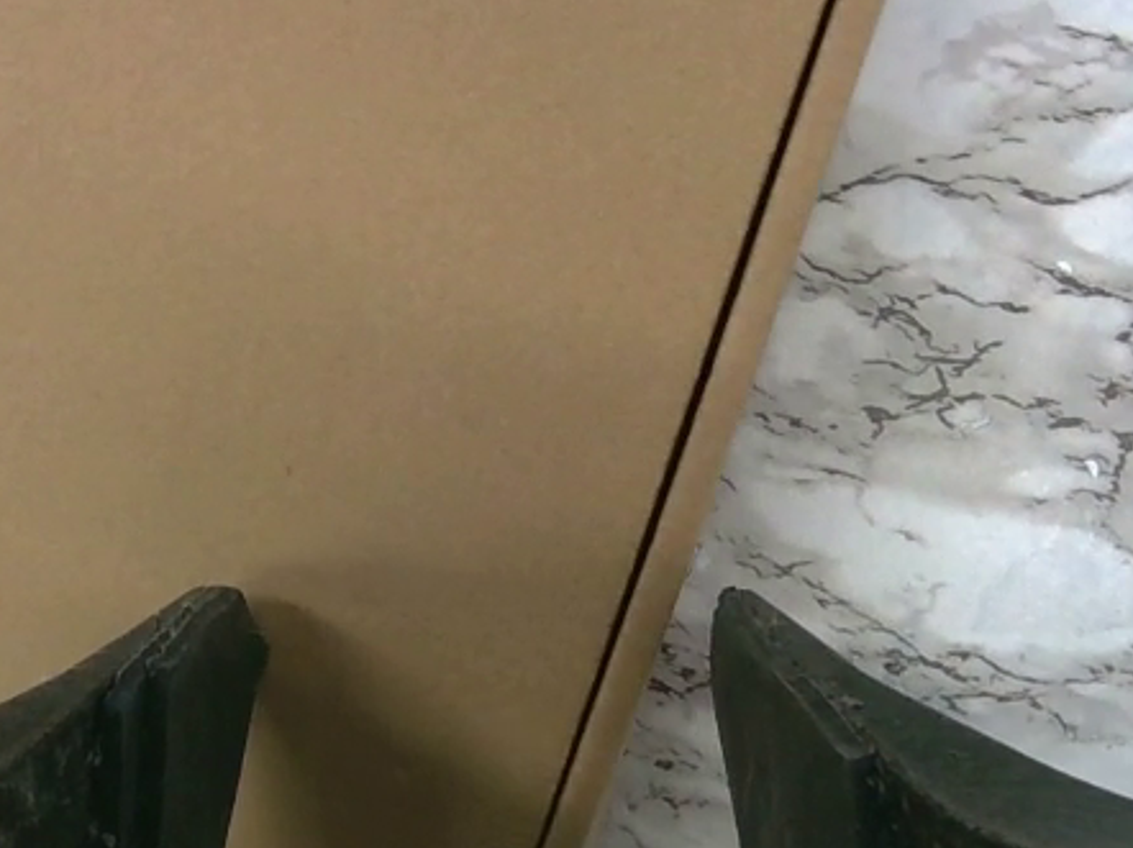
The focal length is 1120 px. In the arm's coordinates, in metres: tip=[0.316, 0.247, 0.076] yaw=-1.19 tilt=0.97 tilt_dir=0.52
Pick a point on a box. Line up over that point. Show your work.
Box: pixel (98, 229)
Where the gripper would land: (477, 614)
Gap right in the image ≈ -0.054 m
Gap up in the image ≈ 0.056 m
Image right, in the arm's axes = (cos(yaw), sin(yaw)) = (cos(-1.19), sin(-1.19)) = (0.372, -0.928)
Image up, in the arm's axes = (-sin(yaw), cos(yaw)) = (0.928, 0.372)
Move = gap right * image right + gap up * image up = -0.054 * (0.372, -0.928) + 0.056 * (0.928, 0.372) = (0.032, 0.071) m
Target = tip + move = (0.316, 0.247) + (0.032, 0.071) = (0.348, 0.318) m
Distance to move = sqrt(0.032^2 + 0.071^2) = 0.078 m
Lined up before moving (within 0.02 m)? 0.078 >= 0.02, so no
